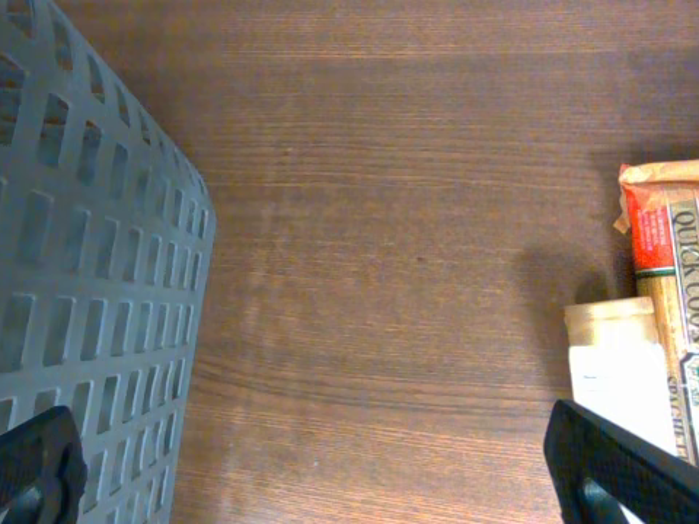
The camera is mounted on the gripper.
Compute the depth of the spot at pixel (670, 318) in camera coordinates. -> about 30.2 cm
What's the z-distance of the spot at pixel (45, 395) from the camera? -> about 17.4 cm
Give me the range from the camera to the spot at pixel (96, 396). -> about 21.0 cm
How far off is the spot at pixel (583, 294) from whoever took this picture? -> about 33.7 cm
Can you tell how far the spot at pixel (120, 387) is from the camera? -> about 23.2 cm
please estimate depth for the spot at pixel (208, 35) -> about 40.5 cm
Range to the spot at pixel (415, 54)? -> about 37.8 cm
For the log: distance between the spot at pixel (45, 395) and the spot at pixel (415, 54)? -> about 34.2 cm
